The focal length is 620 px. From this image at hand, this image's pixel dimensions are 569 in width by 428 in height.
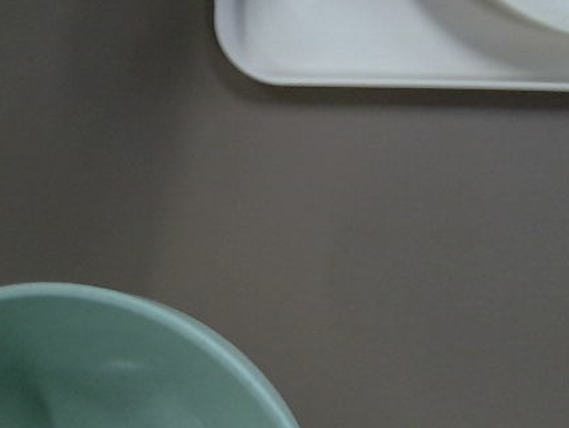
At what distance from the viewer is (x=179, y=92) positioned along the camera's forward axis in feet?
1.09

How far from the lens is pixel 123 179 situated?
1.066ft

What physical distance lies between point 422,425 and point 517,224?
0.388 ft

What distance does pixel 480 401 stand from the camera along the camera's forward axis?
12.80 inches

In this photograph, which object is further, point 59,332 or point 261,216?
point 261,216

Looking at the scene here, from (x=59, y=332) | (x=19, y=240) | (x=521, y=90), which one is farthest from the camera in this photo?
(x=521, y=90)

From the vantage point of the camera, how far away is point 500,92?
341 millimetres

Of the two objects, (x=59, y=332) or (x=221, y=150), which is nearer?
(x=59, y=332)

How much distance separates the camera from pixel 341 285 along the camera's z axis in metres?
0.33

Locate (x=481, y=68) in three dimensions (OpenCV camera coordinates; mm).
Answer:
(108, -79, 340)

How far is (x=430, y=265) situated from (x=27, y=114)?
229 millimetres

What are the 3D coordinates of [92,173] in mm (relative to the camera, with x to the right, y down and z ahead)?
(-101, -22, 324)

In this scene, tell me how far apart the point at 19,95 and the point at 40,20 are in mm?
42

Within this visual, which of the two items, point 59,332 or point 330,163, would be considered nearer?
point 59,332

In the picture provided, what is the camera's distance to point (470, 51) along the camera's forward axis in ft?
1.12

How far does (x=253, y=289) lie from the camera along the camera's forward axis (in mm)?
324

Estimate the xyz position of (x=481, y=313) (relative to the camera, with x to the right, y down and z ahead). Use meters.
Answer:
(0.104, 0.053, 0.329)

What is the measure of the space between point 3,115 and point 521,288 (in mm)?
290

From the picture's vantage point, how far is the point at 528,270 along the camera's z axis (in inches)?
13.10

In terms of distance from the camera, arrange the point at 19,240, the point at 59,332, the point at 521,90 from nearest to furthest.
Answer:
the point at 59,332 → the point at 19,240 → the point at 521,90

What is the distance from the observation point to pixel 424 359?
1.068 ft

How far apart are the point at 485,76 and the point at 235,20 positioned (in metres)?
0.14

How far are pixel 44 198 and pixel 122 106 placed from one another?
63 millimetres
